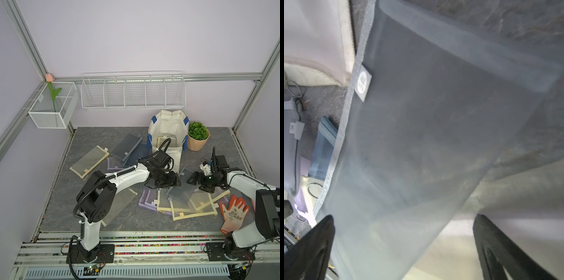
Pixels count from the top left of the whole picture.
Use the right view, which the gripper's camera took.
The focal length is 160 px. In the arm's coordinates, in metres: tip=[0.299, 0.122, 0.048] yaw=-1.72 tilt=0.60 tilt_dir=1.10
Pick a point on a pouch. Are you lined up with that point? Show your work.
Pouch: at (433, 146)
Going straight down, the gripper lands at: (430, 191)
Error right in the image ~ 0.000 m
Error up in the image ~ 0.036 m
Image right, in the arm's axes = (cos(yaw), sin(yaw)) = (cos(-1.72), sin(-1.72)) = (-0.149, -0.989)
Image up, in the arm's axes = (-sin(yaw), cos(yaw)) = (0.989, -0.149)
Move = error right * image right + error up * image up = 0.000 * (-0.149, -0.989) + 0.036 * (0.989, -0.149) = (0.036, -0.005) m
Goal = tip + move = (0.299, 0.122) + (0.036, -0.005) = (0.335, 0.117) m
Distance to move = sqrt(0.036**2 + (-0.005)**2) = 0.036 m
Lined up (within 0.02 m)? 0.036 >= 0.02, so no
